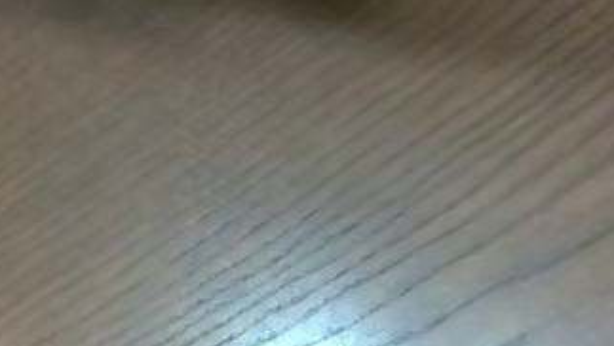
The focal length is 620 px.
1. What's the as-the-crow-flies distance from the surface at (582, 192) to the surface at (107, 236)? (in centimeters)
14.5cm
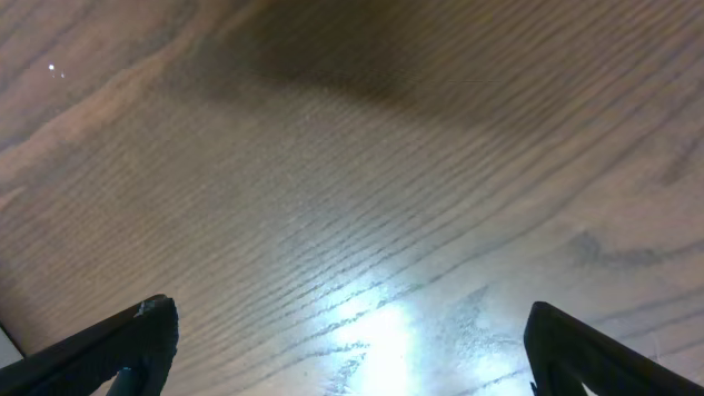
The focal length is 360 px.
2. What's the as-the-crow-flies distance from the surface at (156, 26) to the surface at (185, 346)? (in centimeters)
17.6cm
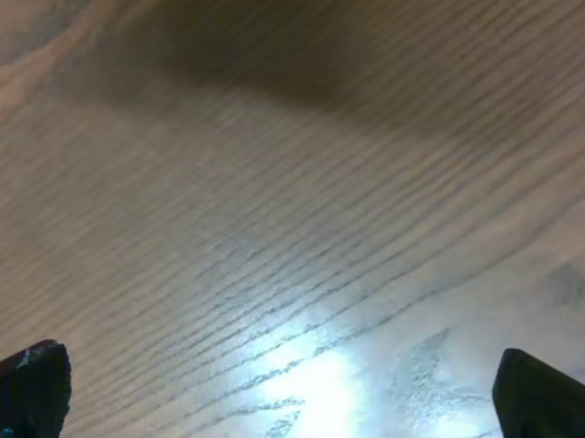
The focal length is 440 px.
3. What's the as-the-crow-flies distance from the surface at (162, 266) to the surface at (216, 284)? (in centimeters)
2.5cm
